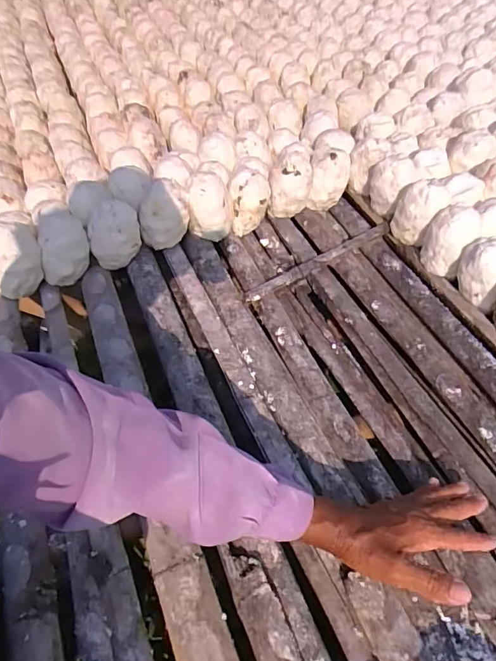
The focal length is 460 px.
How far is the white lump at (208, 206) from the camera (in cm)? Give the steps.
Edges: (209, 171), (212, 241)
True size ≈ 12.0 cm
Apparent size = √((212 − 209)² + (241 − 171)²) = 70 px
Distance = focal length × true size ÷ apparent size = 460 × 12.0 ÷ 70 = 78.9 cm
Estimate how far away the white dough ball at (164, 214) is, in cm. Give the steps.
Edges: (164, 179), (164, 249)
True size ≈ 11.9 cm
Apparent size = 249 − 179 = 70 px
Distance = focal length × true size ÷ apparent size = 460 × 11.9 ÷ 70 = 78.2 cm
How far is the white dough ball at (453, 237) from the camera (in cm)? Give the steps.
Edges: (473, 207), (431, 274)
True size ≈ 12.6 cm
Apparent size = √((473 − 431)² + (274 − 207)²) = 79 px
Distance = focal length × true size ÷ apparent size = 460 × 12.6 ÷ 79 = 73.4 cm
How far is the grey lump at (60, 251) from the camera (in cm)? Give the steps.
Edges: (54, 206), (68, 286)
True size ≈ 13.1 cm
Apparent size = √((68 − 54)² + (286 − 206)²) = 81 px
Distance = focal length × true size ÷ apparent size = 460 × 13.1 ÷ 81 = 74.4 cm
